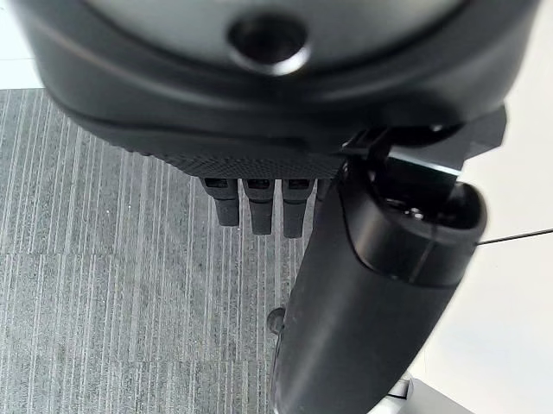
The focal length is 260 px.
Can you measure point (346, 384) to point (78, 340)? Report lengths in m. 0.666
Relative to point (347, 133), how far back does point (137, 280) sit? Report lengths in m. 0.477
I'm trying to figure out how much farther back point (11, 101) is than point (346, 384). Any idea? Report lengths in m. 0.486
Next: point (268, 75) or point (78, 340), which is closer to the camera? point (268, 75)
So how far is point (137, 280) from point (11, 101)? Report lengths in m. 0.487
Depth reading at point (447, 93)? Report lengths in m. 0.051
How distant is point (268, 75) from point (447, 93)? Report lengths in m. 0.035
